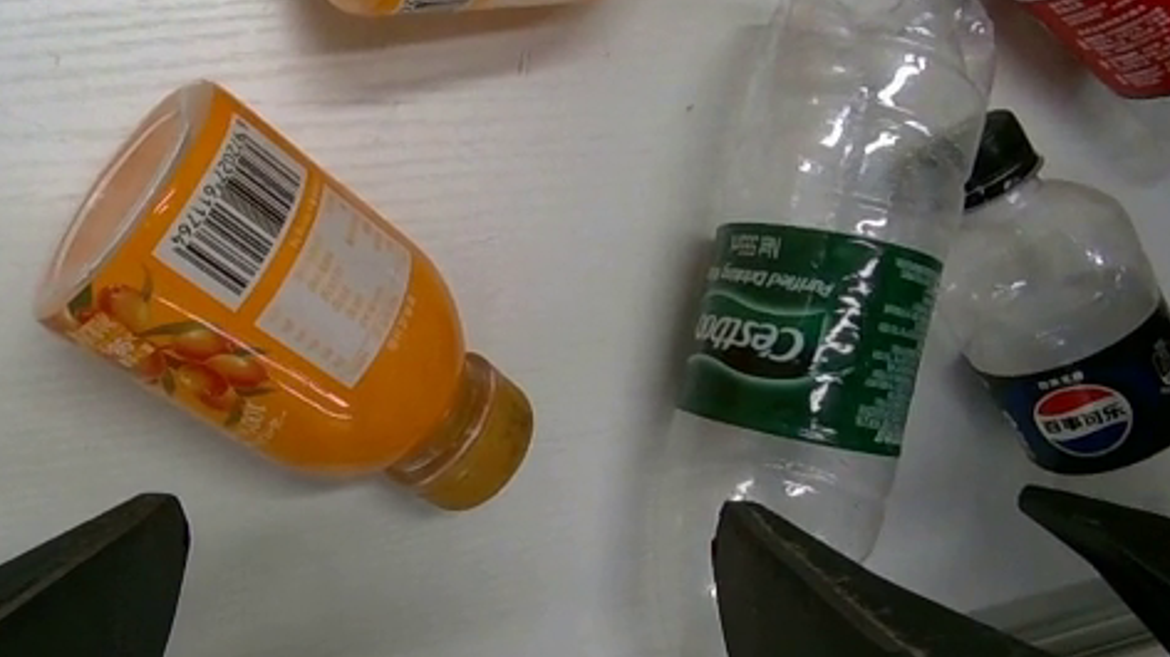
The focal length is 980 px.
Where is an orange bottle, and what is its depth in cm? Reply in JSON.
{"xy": [226, 271], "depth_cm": 18.9}
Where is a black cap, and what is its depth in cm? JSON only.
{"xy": [1007, 159], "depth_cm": 29.1}
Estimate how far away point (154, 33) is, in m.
0.244
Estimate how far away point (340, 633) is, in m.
0.285
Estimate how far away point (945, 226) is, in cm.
26.1
